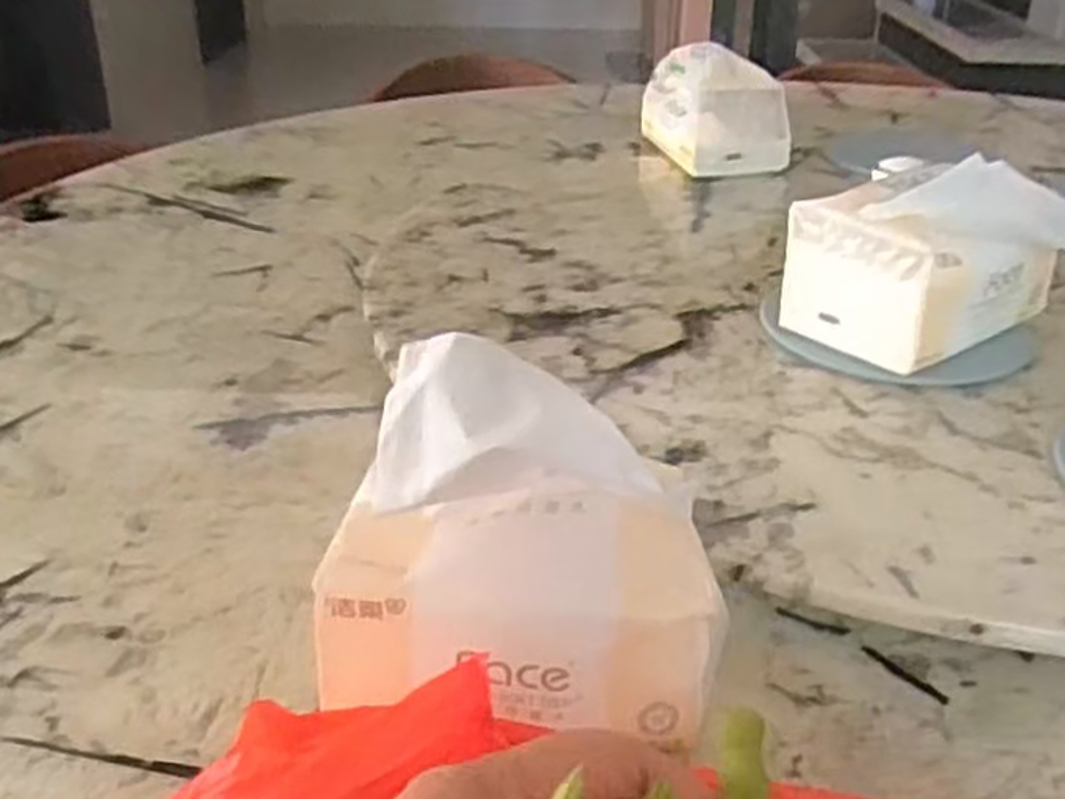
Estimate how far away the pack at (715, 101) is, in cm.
97.4
